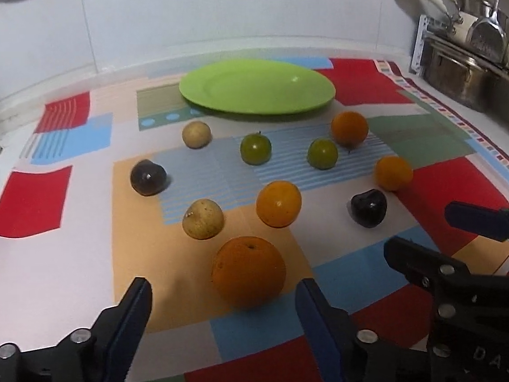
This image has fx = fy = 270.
Seen from the camera, the offset of the small dark fruit near (369, 205) from the orange fruit near (247, 268) is 4 inches to the right, 1 inch up and 2 inches forward.
Relative to the orange fruit near (247, 268), the green plate near (245, 87) in camera depth is farther.
The way the orange fruit near (247, 268) must go, vertically in the frame, to land at the green plate near (245, 87) is up.
Left/right direction to push the small dark fruit near (369, 205) to the green plate near (245, 87): left.
